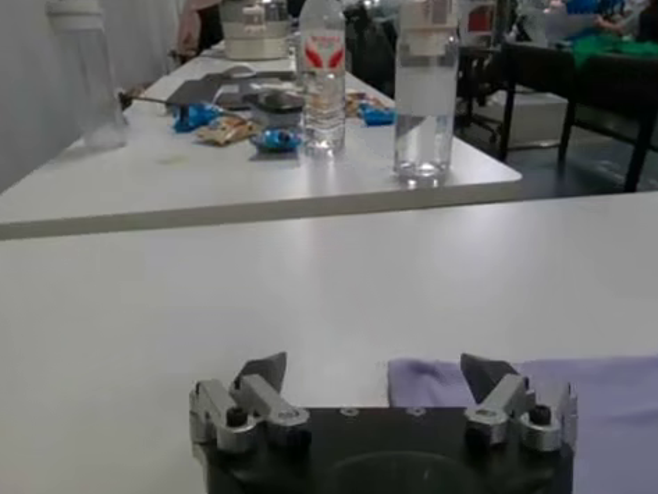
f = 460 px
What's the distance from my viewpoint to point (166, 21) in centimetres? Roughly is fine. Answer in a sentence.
As far as I can tell, point (166, 21) is 465 centimetres from the camera.
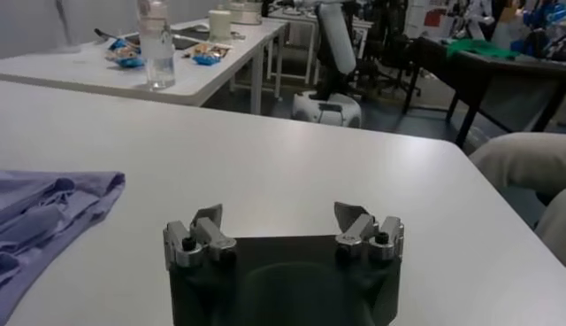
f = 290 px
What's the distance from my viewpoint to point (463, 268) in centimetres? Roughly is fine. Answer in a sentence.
As far as I can tell, point (463, 268) is 32 centimetres from the camera.
